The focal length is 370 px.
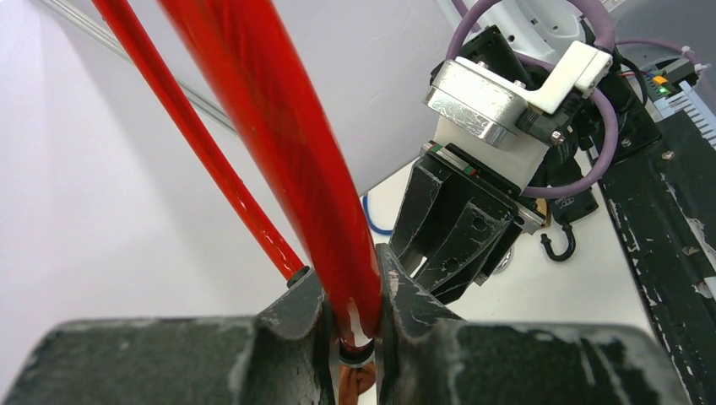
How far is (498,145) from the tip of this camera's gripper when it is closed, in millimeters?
76

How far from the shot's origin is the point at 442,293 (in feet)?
0.751

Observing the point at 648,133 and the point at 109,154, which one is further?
the point at 109,154

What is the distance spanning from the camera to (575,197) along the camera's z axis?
47.1 cm

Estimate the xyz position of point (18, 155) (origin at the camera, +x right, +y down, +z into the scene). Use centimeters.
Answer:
(-66.8, -9.3, 70.0)

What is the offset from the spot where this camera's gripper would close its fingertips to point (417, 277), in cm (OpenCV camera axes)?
(3.5, 2.7, 7.8)

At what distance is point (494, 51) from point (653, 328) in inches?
12.32

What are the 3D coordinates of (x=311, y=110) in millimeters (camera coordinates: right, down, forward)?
(-10, -17, 68)

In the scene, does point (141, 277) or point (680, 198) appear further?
point (141, 277)

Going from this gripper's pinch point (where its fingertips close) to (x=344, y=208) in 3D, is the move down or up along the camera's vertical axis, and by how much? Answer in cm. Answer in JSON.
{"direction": "up", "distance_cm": 1.7}

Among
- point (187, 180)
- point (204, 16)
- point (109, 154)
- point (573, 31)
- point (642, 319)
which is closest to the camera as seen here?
point (204, 16)

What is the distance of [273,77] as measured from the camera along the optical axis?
6.1 centimetres

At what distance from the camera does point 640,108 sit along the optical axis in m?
0.480

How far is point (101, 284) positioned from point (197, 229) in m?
0.226

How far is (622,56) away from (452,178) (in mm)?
550

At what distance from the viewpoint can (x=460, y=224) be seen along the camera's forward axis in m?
0.200

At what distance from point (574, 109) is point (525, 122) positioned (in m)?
0.019

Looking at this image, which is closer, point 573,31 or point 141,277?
point 573,31

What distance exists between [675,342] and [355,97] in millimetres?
780

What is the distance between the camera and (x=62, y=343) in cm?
3.4

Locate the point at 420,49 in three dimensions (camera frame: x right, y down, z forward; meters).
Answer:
(0.126, -0.344, 0.811)

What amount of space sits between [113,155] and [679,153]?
1.012m

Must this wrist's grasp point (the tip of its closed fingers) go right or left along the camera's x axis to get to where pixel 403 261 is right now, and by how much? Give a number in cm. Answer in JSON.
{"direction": "right", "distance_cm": 2.7}

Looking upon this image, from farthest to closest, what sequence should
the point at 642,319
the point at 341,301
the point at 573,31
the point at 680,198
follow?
the point at 573,31
the point at 680,198
the point at 642,319
the point at 341,301

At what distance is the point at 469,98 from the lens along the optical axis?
0.515ft

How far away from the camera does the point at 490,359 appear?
0.108 feet

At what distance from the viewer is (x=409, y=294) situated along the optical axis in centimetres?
9.1
